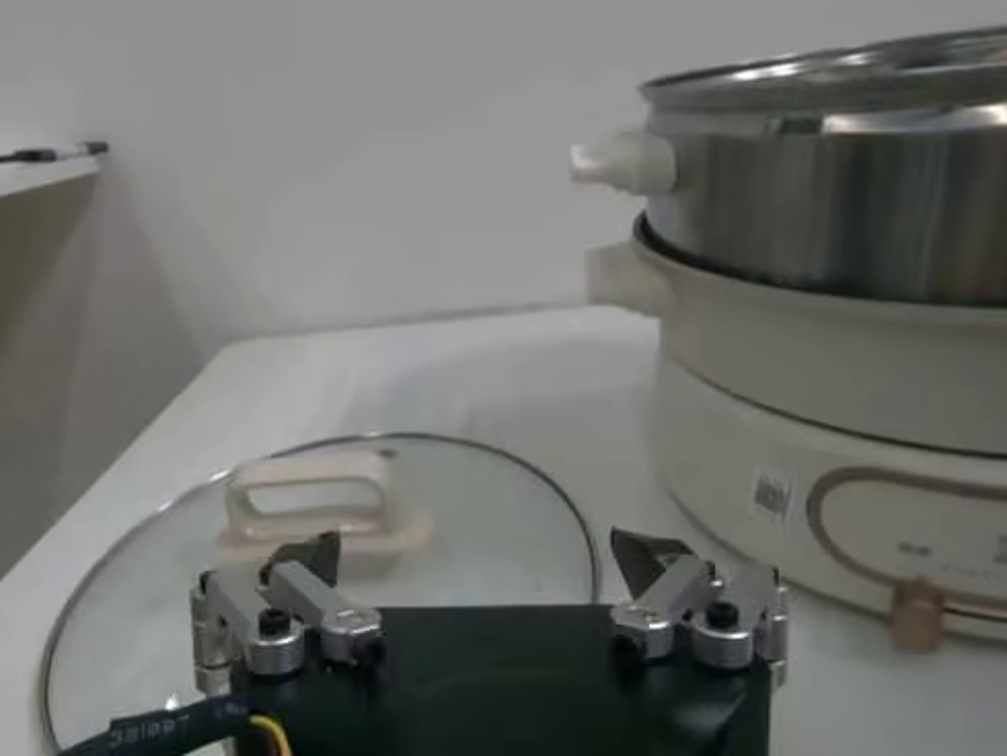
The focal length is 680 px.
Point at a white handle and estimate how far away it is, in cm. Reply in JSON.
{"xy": [629, 161], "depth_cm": 30.0}
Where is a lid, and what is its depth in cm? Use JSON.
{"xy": [506, 551], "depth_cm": 36.0}
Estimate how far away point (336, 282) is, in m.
0.708
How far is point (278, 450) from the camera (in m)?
0.498
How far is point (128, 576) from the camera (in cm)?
37.8
